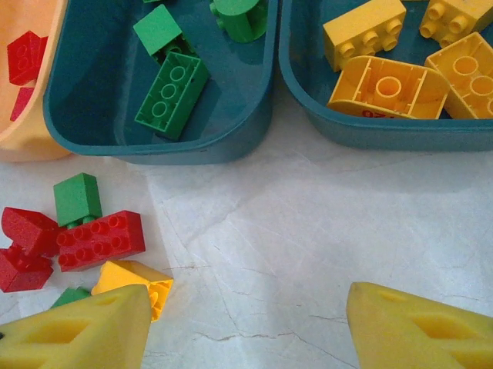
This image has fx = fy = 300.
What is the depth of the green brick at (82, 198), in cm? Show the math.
Real span ≈ 3.5 cm
Edges: (56, 203), (98, 196)
Span in the image = sqrt((98 - 56)^2 + (203 - 196)^2) = 43 px
Distance = focal length * real span / span in the image = 300 * 3.5 / 43 = 24.4 cm
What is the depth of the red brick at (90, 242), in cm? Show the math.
Real span ≈ 6.7 cm
Edges: (59, 252), (142, 228)
Span in the image = sqrt((142 - 59)^2 + (252 - 228)^2) = 86 px
Distance = focal length * real span / span in the image = 300 * 6.7 / 86 = 23.4 cm
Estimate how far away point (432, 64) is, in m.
0.183
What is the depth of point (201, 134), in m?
0.244
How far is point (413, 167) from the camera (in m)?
0.197
